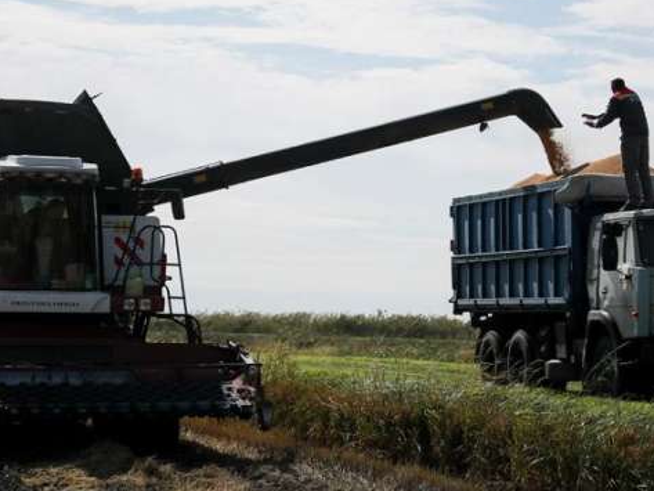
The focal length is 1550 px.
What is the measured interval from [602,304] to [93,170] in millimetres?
7440

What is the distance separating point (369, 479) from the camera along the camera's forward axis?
12.9 metres

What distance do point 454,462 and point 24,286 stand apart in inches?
196

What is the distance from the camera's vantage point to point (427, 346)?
38.7 m

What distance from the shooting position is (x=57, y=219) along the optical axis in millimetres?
16402

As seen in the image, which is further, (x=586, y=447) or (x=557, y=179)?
(x=557, y=179)

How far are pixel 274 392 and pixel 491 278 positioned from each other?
6869 millimetres

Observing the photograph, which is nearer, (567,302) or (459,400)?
(459,400)

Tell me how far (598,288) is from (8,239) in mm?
8235

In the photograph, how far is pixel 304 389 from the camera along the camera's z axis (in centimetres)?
1736

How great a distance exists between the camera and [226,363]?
50.3 feet

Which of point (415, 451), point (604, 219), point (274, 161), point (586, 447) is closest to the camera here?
point (586, 447)

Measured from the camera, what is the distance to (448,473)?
45.4 feet

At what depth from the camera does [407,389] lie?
1552 centimetres

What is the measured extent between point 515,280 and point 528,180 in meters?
2.19

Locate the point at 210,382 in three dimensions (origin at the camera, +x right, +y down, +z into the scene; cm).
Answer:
(-111, 131, 1486)

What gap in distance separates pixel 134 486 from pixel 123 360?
125 inches

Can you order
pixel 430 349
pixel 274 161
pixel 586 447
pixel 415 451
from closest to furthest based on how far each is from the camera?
pixel 586 447 < pixel 415 451 < pixel 274 161 < pixel 430 349

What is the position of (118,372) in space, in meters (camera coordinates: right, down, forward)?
(-1.99, 1.21, 14.79)

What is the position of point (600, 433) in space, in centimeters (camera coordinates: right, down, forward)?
(220, 151, 1240)

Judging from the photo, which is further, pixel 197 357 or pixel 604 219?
pixel 604 219

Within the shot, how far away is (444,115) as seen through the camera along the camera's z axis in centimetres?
2499

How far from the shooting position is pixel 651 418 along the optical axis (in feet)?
44.2
